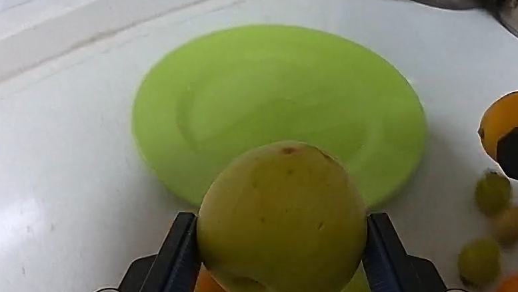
Reading this image like a line of English text, which would you reach first, the large yellow-green fruit @ (x=280, y=222) or the small green fruit @ (x=491, y=189)?
the large yellow-green fruit

Should I advise someone starting from the small green fruit @ (x=491, y=189) to search to the left in the image for the large yellow-green fruit @ (x=280, y=222)?
yes

If the small green fruit @ (x=491, y=189) gets picked up only if it is not farther from the camera than the large yellow-green fruit @ (x=280, y=222), does the small green fruit @ (x=491, y=189) get picked up?
no

Suppose the large yellow-green fruit @ (x=280, y=222) and the small green fruit @ (x=491, y=189) traded spots. Would the large yellow-green fruit @ (x=280, y=222) then be nearer the camera than the small green fruit @ (x=491, y=189)?
no

